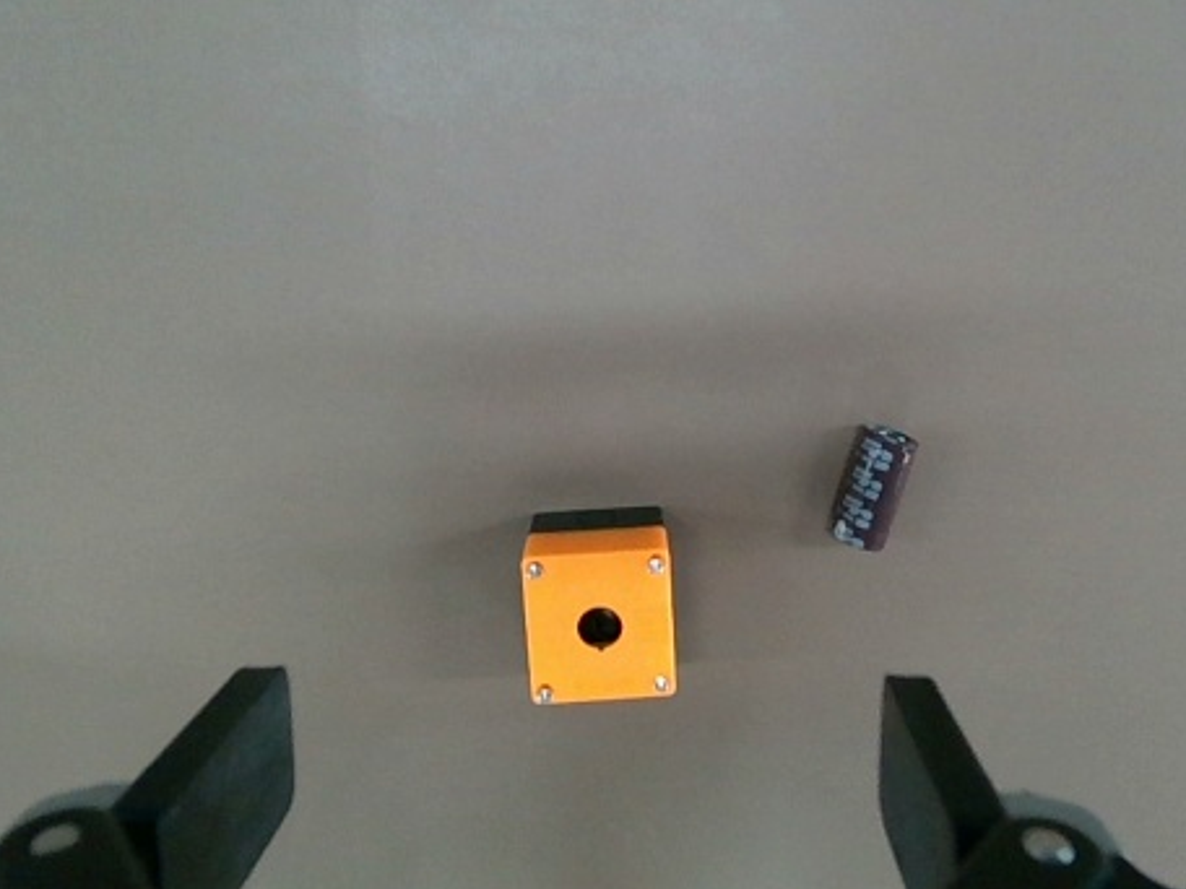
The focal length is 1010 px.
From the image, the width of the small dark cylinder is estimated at 1.3 inches.
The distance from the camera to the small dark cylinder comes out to 20.7 inches.
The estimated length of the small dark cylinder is 2.6 inches.
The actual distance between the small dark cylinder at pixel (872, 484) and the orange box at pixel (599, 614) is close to 6.1 inches.
